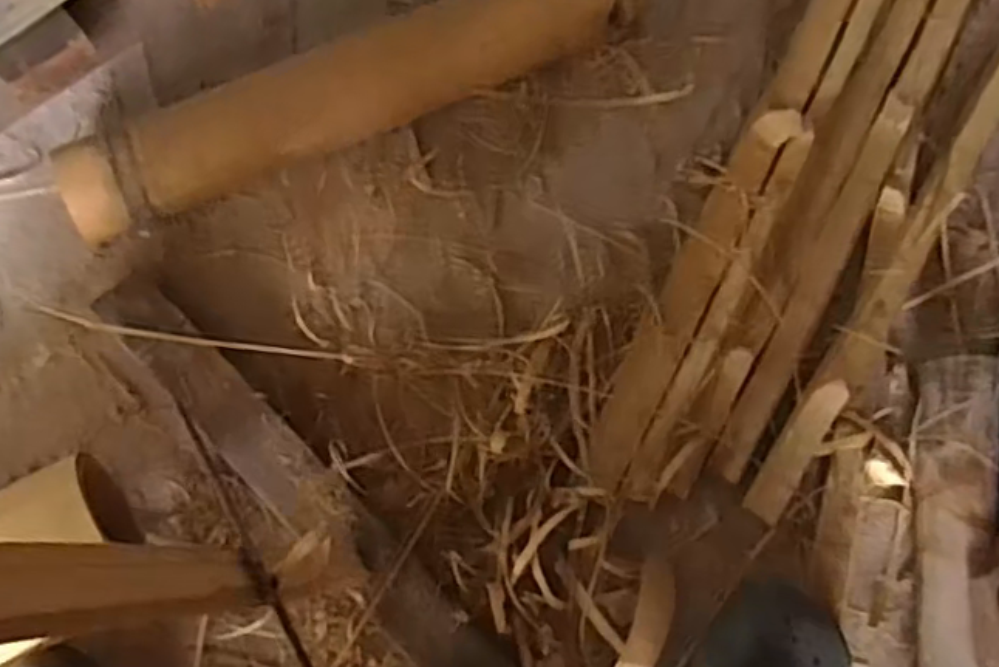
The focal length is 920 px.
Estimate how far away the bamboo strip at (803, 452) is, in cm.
81.3
